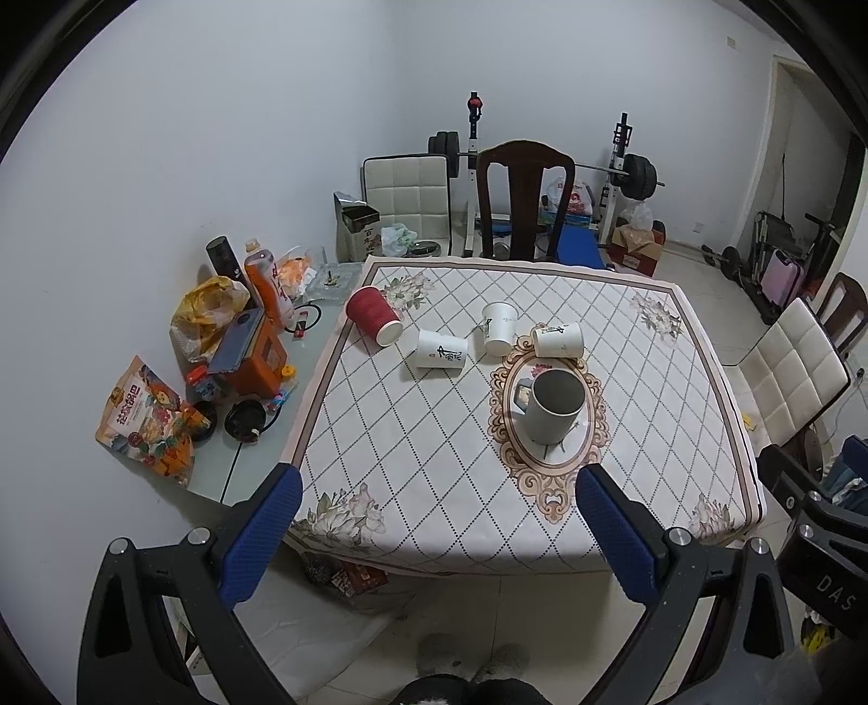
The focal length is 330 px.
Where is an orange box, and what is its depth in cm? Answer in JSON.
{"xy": [255, 361], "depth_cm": 52.4}
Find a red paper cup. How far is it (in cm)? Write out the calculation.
Pixel: (375, 316)
Opposite edges: (354, 292), (393, 343)
Size in the image = sqrt((393 - 354)^2 + (343 - 292)^2) = 64 px
True size: about 13.1 cm
Depth = focal length * true size / size in the image = 330 * 13.1 / 64 = 67.5 cm
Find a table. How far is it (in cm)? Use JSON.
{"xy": [413, 461], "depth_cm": 50.8}
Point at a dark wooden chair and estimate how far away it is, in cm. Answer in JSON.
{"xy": [524, 196], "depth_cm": 123.3}
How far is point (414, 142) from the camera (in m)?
1.923
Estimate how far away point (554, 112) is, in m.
1.640
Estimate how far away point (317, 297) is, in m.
0.782
